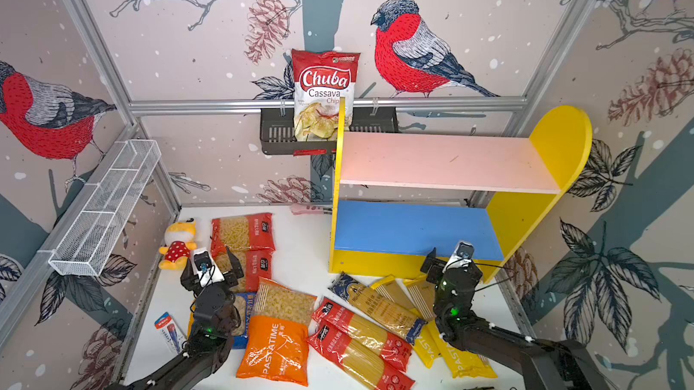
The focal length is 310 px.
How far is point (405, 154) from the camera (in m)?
0.779
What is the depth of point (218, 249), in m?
1.051
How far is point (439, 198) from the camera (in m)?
1.275
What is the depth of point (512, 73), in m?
0.899
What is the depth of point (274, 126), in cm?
96.3
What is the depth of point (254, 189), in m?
1.235
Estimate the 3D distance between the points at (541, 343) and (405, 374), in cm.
39.7
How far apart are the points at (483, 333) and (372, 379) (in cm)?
32.3
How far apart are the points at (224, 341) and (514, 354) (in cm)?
53.0
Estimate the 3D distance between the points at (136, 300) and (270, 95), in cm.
78.1
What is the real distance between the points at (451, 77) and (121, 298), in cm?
118.2
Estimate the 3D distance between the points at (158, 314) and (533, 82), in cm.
129.3
